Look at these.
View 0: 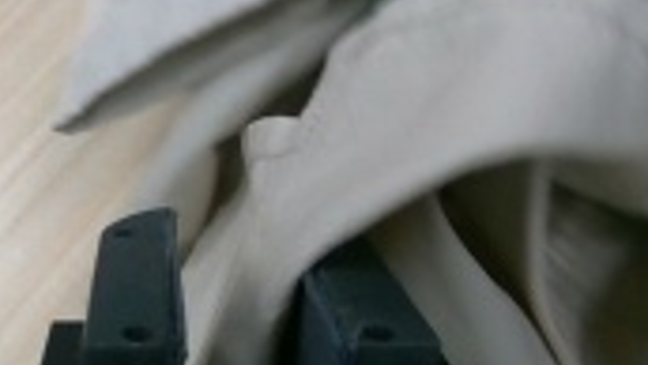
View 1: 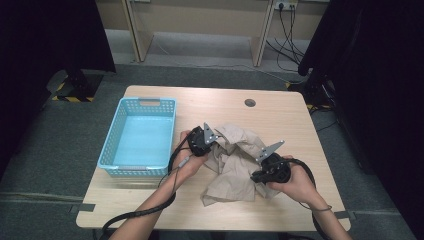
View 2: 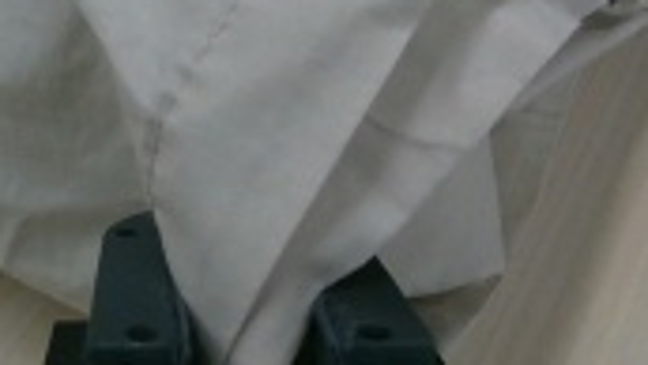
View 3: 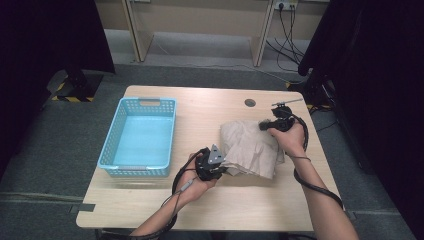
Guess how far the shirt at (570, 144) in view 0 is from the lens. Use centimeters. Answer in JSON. {"estimate_cm": 9.3}
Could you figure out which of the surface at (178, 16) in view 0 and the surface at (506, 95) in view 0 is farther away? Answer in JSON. {"estimate": "surface at (178, 16) in view 0"}
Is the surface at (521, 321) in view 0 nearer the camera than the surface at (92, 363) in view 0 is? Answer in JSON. {"estimate": false}
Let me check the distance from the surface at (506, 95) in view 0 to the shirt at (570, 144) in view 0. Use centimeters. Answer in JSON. {"estimate_cm": 0.9}
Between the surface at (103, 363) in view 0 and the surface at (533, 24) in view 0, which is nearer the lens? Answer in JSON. {"estimate": "surface at (103, 363) in view 0"}
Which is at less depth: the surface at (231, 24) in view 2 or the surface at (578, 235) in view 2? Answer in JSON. {"estimate": "surface at (231, 24) in view 2"}
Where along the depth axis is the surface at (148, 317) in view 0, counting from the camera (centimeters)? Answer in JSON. {"estimate_cm": 7.8}
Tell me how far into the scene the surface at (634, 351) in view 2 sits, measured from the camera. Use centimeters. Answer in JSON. {"estimate_cm": 16.5}
